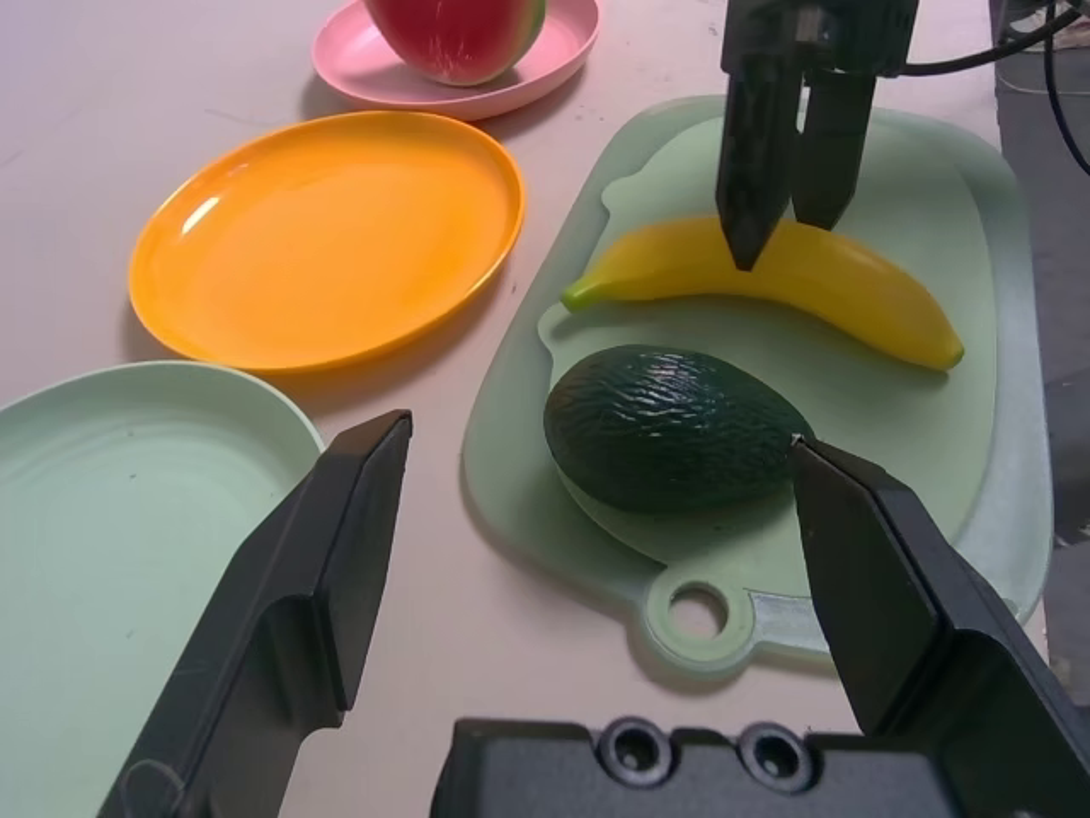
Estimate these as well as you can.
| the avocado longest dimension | 9 cm |
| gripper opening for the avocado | 5 cm |
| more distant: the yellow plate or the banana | the yellow plate |
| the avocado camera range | 20 cm |
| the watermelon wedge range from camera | 40 cm |
